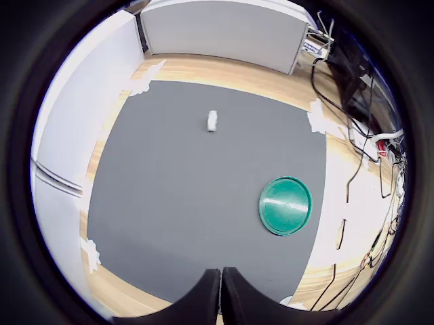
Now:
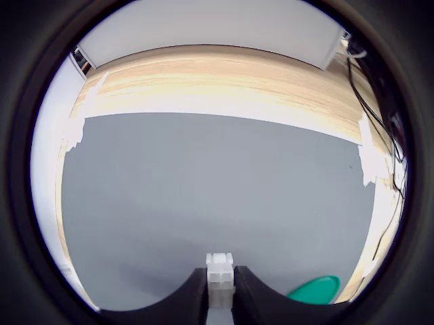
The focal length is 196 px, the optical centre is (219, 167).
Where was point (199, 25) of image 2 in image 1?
[226, 46]
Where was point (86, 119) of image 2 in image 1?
[151, 80]
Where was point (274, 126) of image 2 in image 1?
[256, 96]
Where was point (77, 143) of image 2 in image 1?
[143, 92]
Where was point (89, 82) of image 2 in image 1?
[148, 62]
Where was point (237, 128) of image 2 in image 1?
[238, 95]
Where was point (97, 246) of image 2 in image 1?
[145, 145]
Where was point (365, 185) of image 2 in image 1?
[313, 132]
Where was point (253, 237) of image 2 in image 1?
[242, 137]
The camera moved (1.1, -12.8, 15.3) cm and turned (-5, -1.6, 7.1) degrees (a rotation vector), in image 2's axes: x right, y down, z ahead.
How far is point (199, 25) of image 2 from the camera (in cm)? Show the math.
In image 1: (226, 46)
Lens distortion: too large to triangulate
Estimated depth ≈ 13.4 cm
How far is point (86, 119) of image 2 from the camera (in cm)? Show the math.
In image 1: (151, 80)
Lens distortion: too large to triangulate
Estimated depth ≈ 16.6 cm
